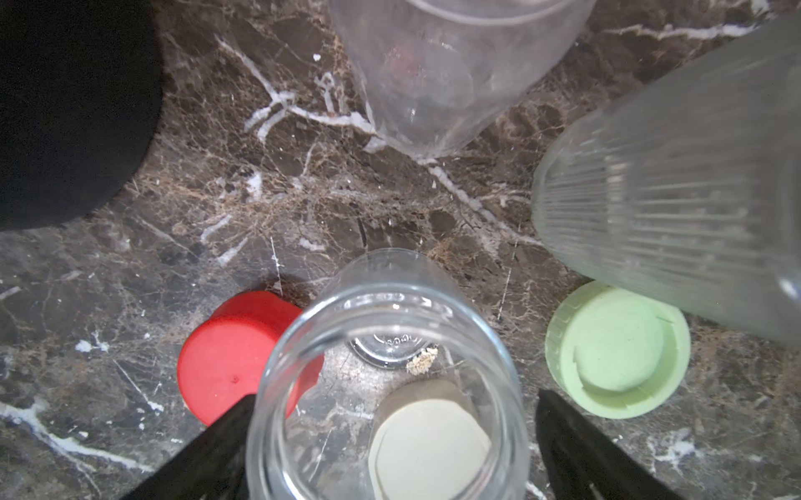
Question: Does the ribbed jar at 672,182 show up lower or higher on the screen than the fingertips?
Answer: Higher

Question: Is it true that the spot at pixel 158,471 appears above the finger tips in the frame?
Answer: No

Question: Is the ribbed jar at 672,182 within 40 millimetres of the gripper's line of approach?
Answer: No

